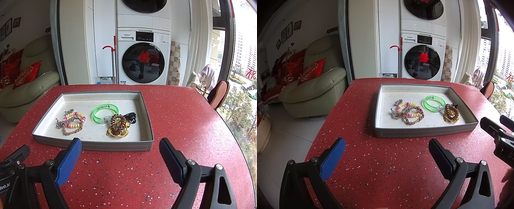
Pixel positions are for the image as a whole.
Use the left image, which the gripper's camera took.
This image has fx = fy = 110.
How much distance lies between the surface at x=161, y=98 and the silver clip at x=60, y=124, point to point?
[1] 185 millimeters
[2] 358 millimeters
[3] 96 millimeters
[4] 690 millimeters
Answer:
[2]
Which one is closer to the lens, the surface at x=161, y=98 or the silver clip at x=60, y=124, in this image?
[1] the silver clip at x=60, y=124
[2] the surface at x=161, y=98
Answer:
[1]
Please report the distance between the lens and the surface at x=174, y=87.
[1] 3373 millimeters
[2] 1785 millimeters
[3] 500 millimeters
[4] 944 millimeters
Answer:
[3]
